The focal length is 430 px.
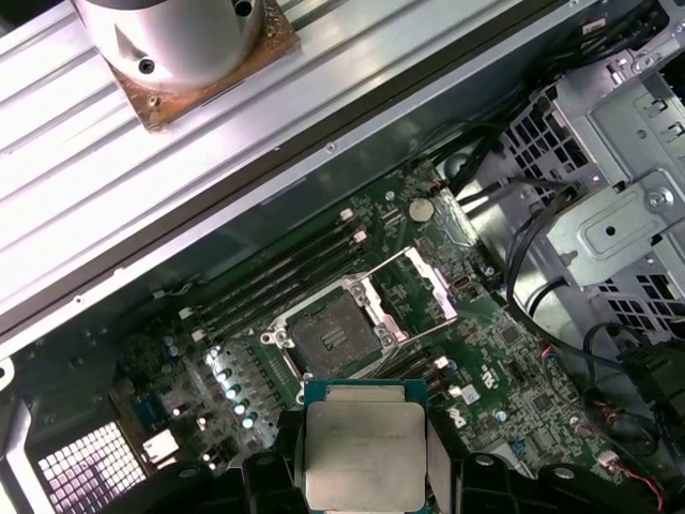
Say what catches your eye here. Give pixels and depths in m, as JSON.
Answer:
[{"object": "cpu cover", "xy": [415, 298], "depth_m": 0.342}]

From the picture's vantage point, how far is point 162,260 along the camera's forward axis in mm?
199

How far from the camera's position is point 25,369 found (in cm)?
21.4

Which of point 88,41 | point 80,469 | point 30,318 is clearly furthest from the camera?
point 88,41

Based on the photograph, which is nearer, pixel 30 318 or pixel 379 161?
pixel 30 318

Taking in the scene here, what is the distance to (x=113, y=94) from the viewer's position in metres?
0.372

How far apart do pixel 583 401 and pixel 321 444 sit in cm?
27.0

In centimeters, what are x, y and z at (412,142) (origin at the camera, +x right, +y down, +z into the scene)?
(5.2, -8.6, 30.7)

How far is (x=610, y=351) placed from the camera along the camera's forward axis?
352mm

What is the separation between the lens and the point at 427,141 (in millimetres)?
331

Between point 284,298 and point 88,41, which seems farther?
point 88,41

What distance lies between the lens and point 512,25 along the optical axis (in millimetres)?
201

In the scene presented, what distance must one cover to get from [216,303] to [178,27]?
20.8 cm

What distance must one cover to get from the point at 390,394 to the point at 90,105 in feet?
1.209

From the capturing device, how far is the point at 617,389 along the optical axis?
33.1cm

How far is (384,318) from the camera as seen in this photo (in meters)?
0.331

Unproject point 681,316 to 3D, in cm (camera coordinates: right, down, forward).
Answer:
(22.1, 3.6, 27.3)

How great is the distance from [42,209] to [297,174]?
11.33 inches
